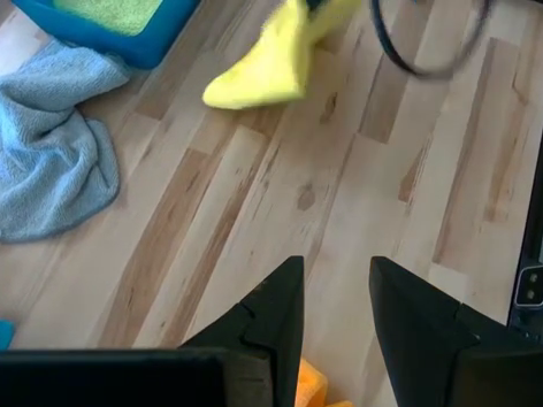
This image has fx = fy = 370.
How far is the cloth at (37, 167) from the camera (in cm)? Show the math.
True size ≈ 22.7 cm
Edges: (10, 241), (82, 48)
Apparent size = √((82 - 10)² + (241 - 48)²) = 206 px
Depth = focal length · true size / apparent size = 370 · 22.7 / 206 = 40.8 cm
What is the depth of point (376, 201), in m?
0.428
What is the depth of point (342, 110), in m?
0.462
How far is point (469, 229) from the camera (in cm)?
42.4
